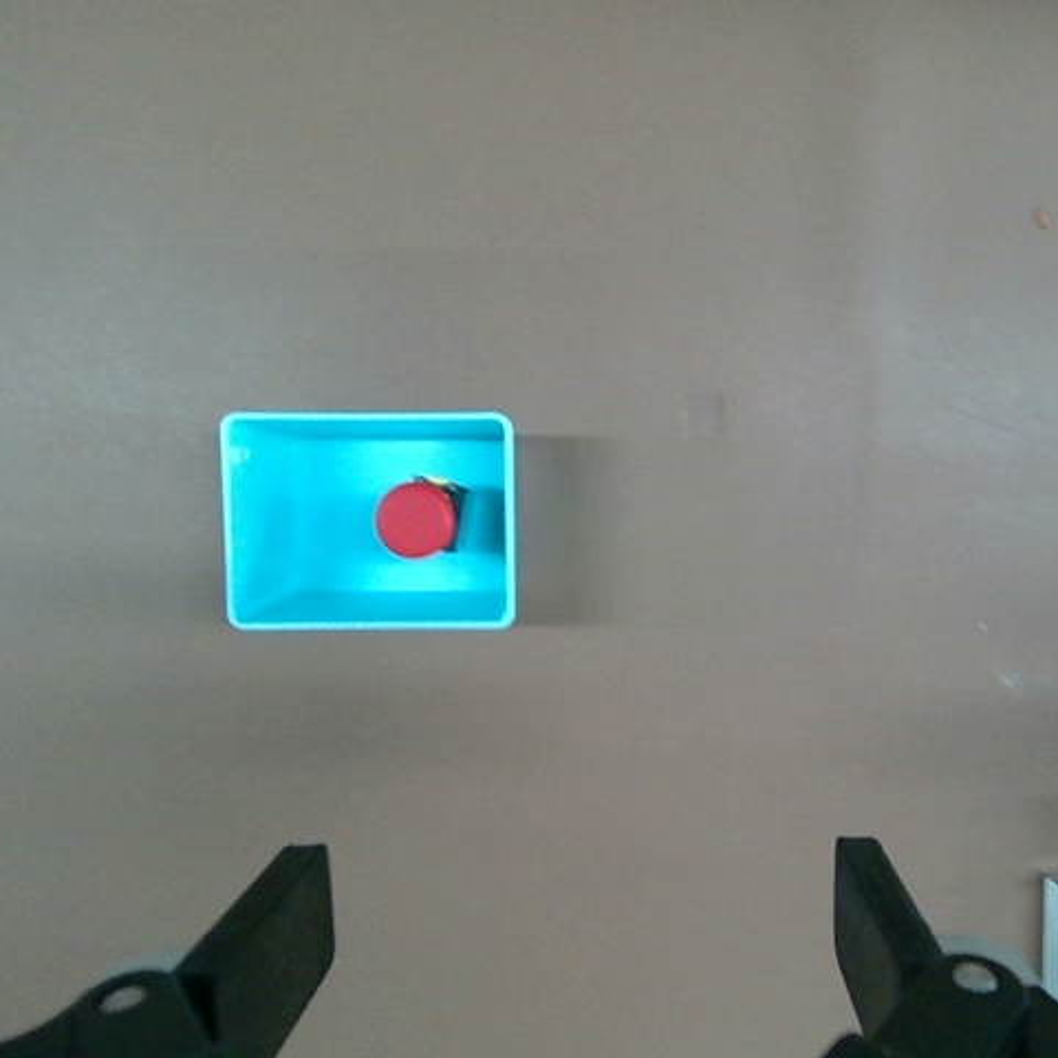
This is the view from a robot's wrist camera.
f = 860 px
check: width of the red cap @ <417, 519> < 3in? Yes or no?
yes
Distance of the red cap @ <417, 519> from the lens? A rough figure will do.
16in
